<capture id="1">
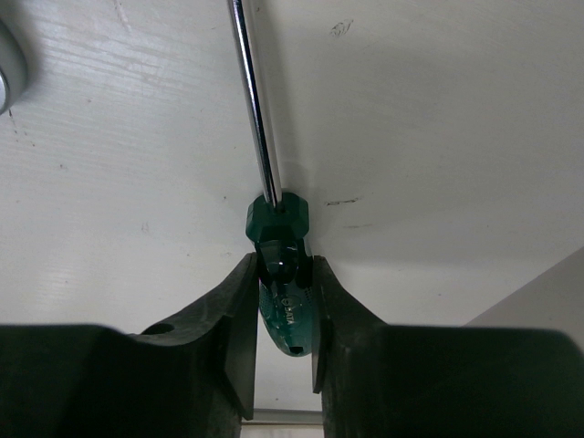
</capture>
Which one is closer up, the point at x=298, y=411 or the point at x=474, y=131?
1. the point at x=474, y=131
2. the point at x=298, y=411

1

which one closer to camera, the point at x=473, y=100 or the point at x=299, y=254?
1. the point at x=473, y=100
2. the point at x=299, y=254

1

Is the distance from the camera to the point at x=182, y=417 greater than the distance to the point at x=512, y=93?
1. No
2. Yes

1

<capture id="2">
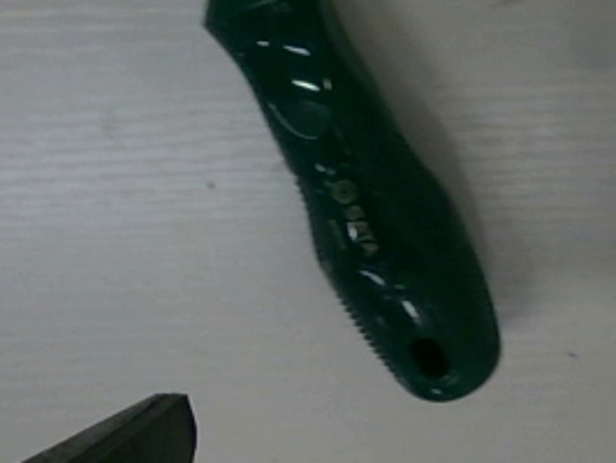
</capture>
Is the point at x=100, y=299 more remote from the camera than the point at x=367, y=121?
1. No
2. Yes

2

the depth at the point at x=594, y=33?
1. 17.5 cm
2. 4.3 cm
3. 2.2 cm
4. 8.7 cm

1

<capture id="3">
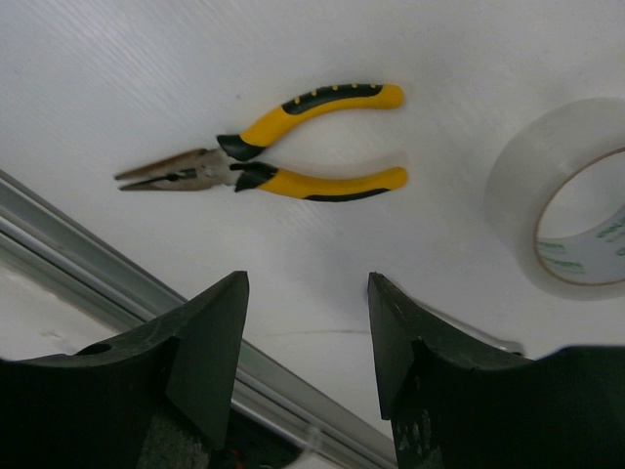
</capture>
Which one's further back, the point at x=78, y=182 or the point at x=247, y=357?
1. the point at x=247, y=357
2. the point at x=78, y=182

1

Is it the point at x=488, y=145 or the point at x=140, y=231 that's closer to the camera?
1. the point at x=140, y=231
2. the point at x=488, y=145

2

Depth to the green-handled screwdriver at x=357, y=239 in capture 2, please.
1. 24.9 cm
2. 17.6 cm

2

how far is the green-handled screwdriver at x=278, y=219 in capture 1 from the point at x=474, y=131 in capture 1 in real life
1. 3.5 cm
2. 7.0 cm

2

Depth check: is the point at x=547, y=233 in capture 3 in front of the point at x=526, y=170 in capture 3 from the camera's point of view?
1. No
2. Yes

1

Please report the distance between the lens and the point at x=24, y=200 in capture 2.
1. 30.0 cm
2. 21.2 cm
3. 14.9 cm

2

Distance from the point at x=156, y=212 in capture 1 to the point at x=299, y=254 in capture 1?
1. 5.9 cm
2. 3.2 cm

1

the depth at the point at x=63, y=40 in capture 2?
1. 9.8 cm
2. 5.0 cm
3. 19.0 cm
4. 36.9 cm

3

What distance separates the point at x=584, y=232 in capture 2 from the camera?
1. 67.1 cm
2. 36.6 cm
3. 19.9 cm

3

